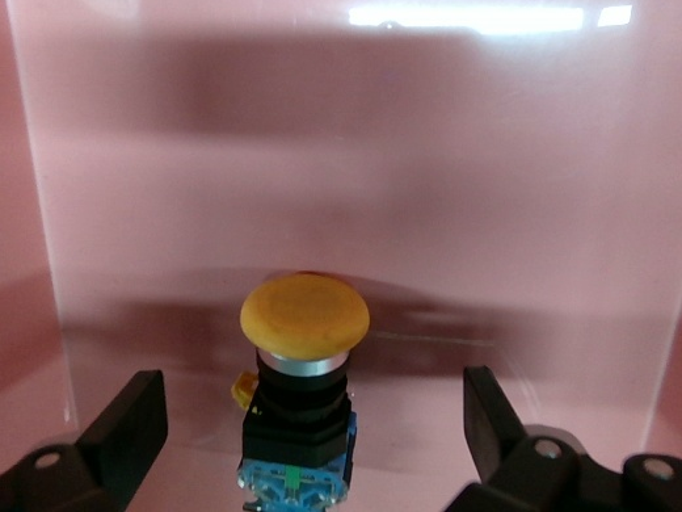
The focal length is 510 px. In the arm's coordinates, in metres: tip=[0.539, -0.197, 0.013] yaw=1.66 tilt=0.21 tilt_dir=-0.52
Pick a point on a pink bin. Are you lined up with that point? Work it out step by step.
Pink bin: pixel (360, 145)
Spot straight below the gripper: (316, 383)
Offset right in the picture ≈ 0.013 m
Offset up in the picture ≈ 0.074 m
Picture right, in the arm's axes = (cos(yaw), sin(yaw)) = (cos(1.66), sin(1.66)) = (-0.089, 0.996)
Picture up, in the arm's axes = (-sin(yaw), cos(yaw)) = (-0.996, -0.089)
Move = offset right * picture right + offset up * picture up = 0.013 * (-0.089, 0.996) + 0.074 * (-0.996, -0.089) = (-0.075, 0.006) m
Goal = tip + move = (0.539, -0.197) + (-0.075, 0.006) = (0.464, -0.191) m
Distance to move = sqrt((-0.075)^2 + 0.006^2) = 0.075 m
Lined up (within 0.02 m)? 0.075 >= 0.02, so no
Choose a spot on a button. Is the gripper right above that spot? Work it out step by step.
Button: pixel (303, 374)
Spot straight below the gripper: (316, 383)
Offset right in the picture ≈ -0.002 m
Offset up in the picture ≈ 0.009 m
Picture right, in the arm's axes = (cos(yaw), sin(yaw)) = (cos(1.66), sin(1.66)) = (-0.089, 0.996)
Picture up, in the arm's axes = (-sin(yaw), cos(yaw)) = (-0.996, -0.089)
Move = offset right * picture right + offset up * picture up = -0.002 * (-0.089, 0.996) + 0.009 * (-0.996, -0.089) = (-0.009, -0.003) m
Goal = tip + move = (0.539, -0.197) + (-0.009, -0.003) = (0.530, -0.200) m
Distance to move = sqrt((-0.009)^2 + (-0.003)^2) = 0.009 m
Lined up (within 0.02 m)? 0.009 < 0.02, so yes
